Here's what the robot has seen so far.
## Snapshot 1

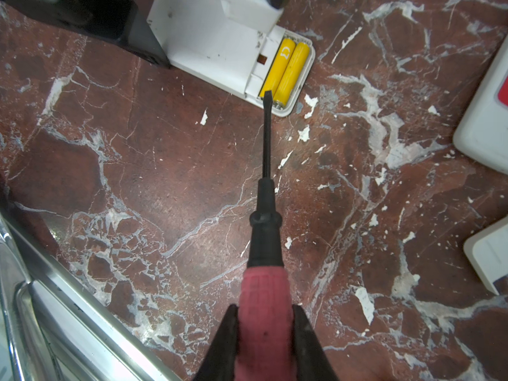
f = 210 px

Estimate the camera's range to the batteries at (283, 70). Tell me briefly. About 15.8 cm.
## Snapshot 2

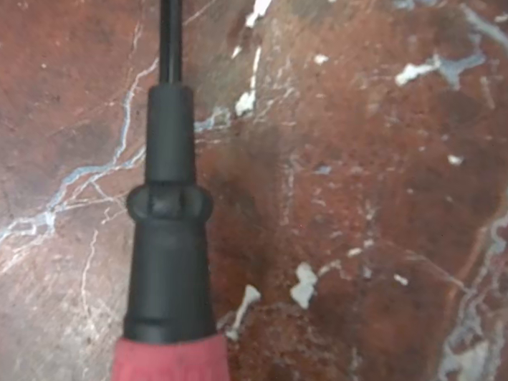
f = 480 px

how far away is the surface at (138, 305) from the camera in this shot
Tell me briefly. 8.4 cm from the camera.
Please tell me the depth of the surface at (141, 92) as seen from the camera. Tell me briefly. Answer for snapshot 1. 18.8 cm, roughly.
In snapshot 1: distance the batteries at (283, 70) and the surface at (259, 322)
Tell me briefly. I get 15.2 cm.
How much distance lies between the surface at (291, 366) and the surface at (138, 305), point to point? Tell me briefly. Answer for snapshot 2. My estimate is 4.5 cm.
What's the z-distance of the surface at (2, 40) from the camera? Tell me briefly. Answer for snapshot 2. 11.0 cm.
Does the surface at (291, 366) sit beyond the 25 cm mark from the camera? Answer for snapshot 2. nope
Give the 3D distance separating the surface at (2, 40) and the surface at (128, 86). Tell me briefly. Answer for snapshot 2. About 3.5 cm, straight-line.
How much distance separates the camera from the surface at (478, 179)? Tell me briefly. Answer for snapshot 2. About 11.4 cm from the camera.
